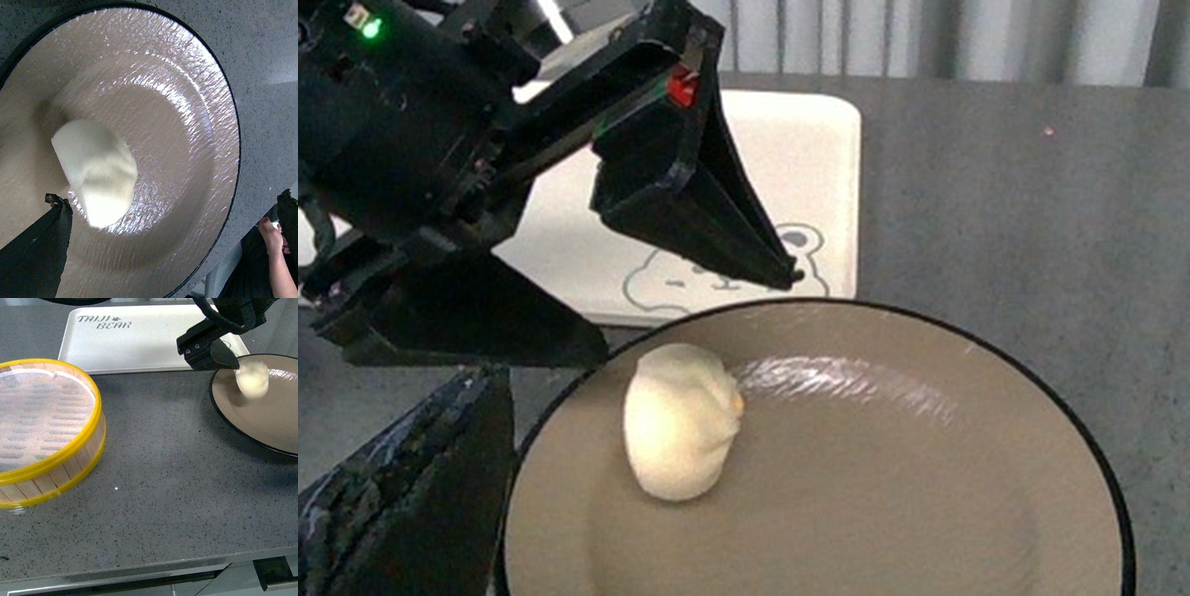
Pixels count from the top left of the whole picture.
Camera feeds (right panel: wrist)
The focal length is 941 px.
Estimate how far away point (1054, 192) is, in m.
0.607
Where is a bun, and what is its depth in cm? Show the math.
Location: (683, 422)
Endpoints: (660, 500), (698, 349)
Apparent size = sqrt((698 - 660)^2 + (500 - 349)^2) = 156 px
Real size: about 5.9 cm
Depth = focal length * real size / apparent size = 941 * 5.9 / 156 = 35.6 cm
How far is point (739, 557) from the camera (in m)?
0.349
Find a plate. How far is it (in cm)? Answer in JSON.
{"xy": [866, 571], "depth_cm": 34.4}
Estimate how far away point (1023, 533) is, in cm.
34.9
